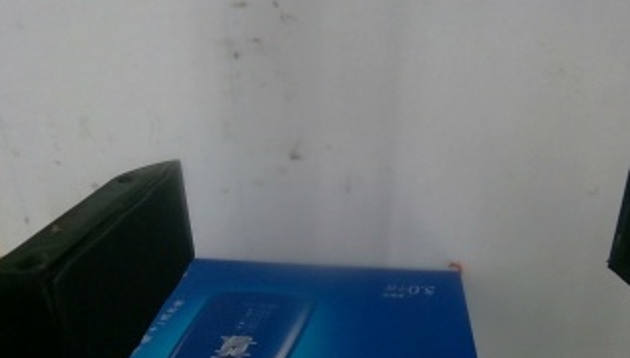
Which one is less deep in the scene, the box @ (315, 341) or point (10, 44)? box @ (315, 341)
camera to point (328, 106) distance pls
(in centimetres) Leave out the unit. 28.3
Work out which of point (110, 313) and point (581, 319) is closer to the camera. point (110, 313)
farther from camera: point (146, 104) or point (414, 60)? point (146, 104)
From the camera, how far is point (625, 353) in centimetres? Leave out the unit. 29.3
